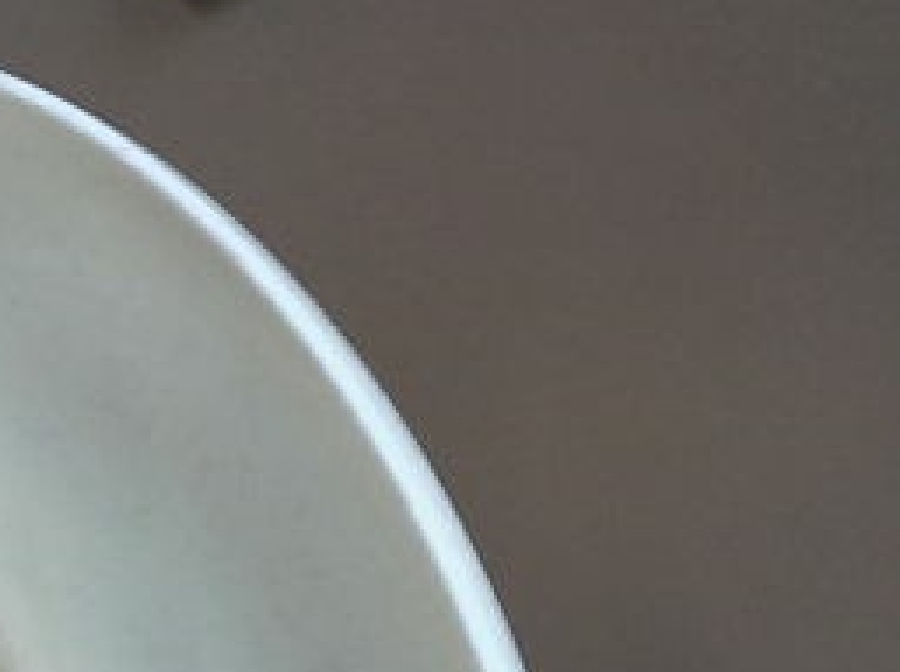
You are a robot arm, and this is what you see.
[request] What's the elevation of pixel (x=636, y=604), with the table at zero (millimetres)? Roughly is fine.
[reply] It's 0 millimetres up.
